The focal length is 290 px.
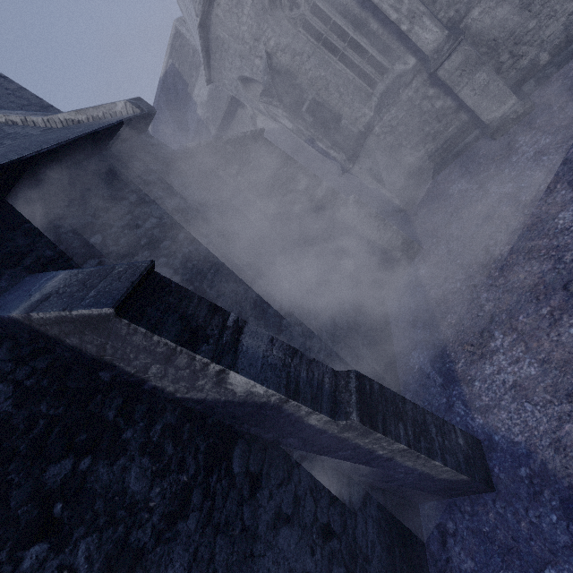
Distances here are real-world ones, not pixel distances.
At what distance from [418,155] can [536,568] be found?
29.8ft

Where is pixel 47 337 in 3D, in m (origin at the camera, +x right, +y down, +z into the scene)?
(-2.33, 0.50, 2.79)

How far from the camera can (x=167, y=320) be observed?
2643 millimetres

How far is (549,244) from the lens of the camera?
4516mm

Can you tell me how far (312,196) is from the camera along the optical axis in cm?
661

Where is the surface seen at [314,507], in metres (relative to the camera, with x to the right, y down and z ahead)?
(0.34, 2.63, 3.42)

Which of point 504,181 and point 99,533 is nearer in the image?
point 99,533

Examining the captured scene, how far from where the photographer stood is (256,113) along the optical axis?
1050 centimetres

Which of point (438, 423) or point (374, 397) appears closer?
point (374, 397)

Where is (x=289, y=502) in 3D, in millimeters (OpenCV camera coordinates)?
(36, 2488, 3297)

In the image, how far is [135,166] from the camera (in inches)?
211

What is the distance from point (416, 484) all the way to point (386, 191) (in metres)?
7.45

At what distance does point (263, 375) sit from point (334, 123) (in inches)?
316

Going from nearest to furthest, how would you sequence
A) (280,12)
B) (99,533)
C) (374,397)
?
(99,533) < (374,397) < (280,12)

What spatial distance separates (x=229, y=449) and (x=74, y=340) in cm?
201

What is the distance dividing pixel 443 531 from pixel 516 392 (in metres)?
2.08

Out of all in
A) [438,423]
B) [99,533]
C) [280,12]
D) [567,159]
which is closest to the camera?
[99,533]

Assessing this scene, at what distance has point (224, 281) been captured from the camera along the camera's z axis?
15.8 ft

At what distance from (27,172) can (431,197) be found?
28.9 feet

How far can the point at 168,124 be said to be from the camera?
1634 cm

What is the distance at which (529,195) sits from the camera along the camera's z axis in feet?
17.4

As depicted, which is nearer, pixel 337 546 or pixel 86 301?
pixel 86 301

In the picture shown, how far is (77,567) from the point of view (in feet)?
7.23
